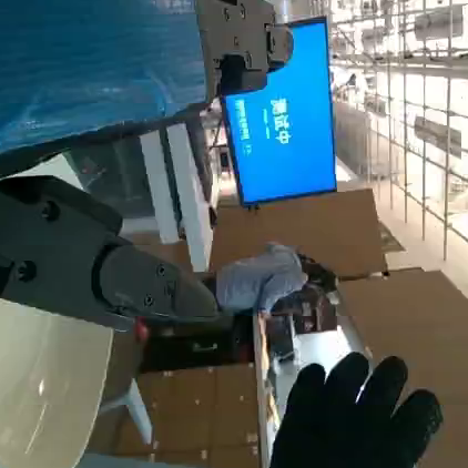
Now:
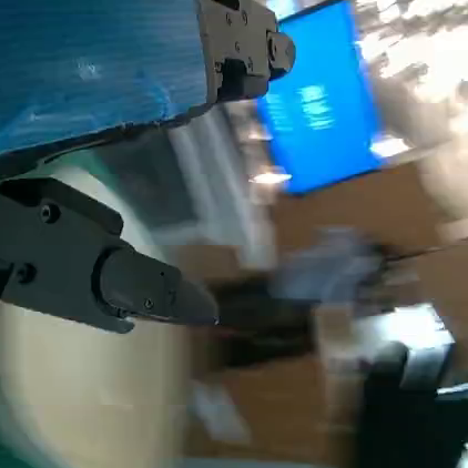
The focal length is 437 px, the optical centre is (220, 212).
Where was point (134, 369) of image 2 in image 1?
[72, 364]
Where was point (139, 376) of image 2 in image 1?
[76, 371]
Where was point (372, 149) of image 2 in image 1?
[335, 169]
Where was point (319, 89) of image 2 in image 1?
[286, 104]
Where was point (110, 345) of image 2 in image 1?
[48, 335]
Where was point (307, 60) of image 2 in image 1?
[283, 74]
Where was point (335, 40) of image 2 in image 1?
[312, 59]
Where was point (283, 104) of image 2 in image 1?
[254, 114]
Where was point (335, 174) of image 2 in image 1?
[295, 190]
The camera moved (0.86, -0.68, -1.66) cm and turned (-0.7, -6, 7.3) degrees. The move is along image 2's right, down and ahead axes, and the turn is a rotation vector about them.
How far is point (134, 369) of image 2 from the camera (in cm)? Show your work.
Same point in image 1: (72, 364)
Lens distortion: small
Corrected for the turn = (72, 364) rotated by (0.7, 6, -7.3) degrees = (141, 368)
Disparity in x = 141 − 134 = 7 px, too small to triangulate
Depth ≈ 43.3 cm
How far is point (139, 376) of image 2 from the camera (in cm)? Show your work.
Same point in image 1: (76, 371)
Lens distortion: small
Corrected for the turn = (76, 371) rotated by (0.7, 6, -7.3) degrees = (146, 375)
Disparity in x = 146 − 139 = 7 px, too small to triangulate
Depth ≈ 42.9 cm
